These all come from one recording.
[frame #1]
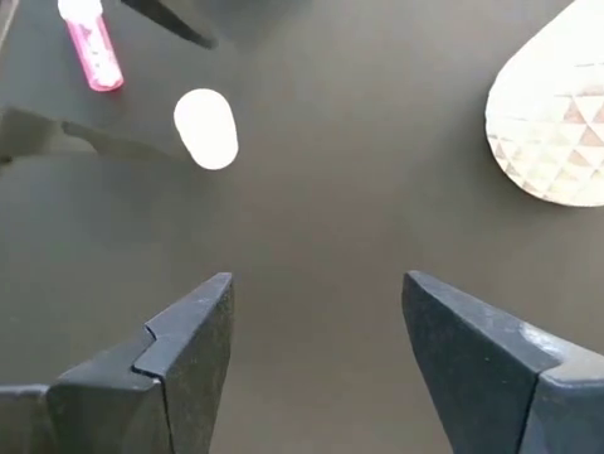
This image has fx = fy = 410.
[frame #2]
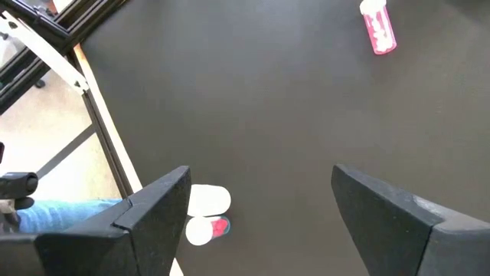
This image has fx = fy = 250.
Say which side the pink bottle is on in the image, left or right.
Right
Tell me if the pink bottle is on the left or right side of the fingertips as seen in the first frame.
Left
